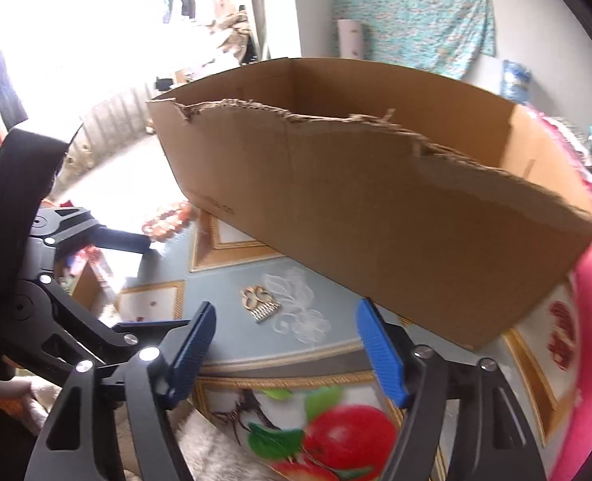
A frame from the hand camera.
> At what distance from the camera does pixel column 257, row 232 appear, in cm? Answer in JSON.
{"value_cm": 18}
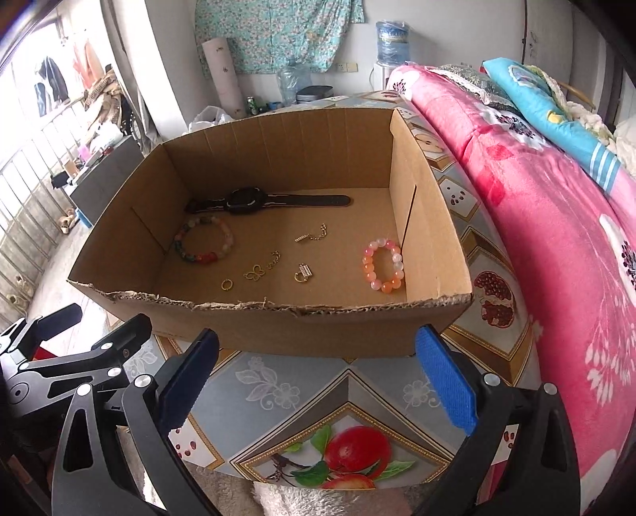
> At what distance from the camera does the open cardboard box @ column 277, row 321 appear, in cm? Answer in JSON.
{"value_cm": 12}
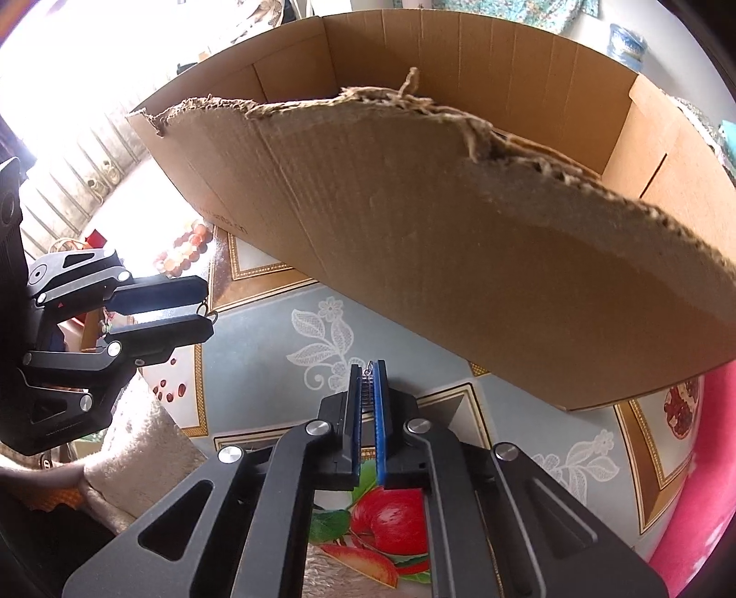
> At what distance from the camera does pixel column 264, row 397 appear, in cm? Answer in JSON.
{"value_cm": 13}
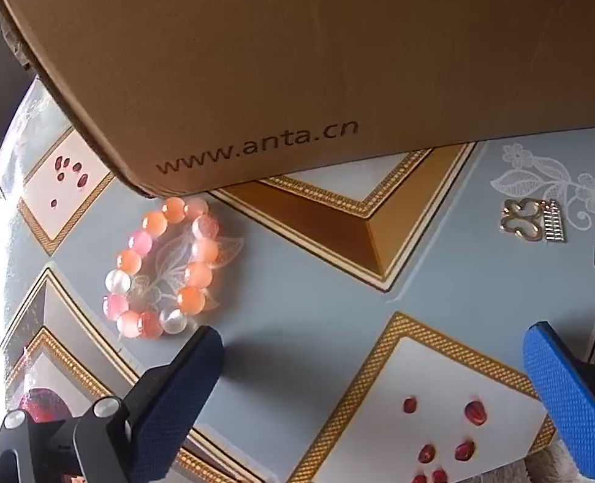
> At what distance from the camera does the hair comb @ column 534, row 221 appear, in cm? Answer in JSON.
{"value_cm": 12}
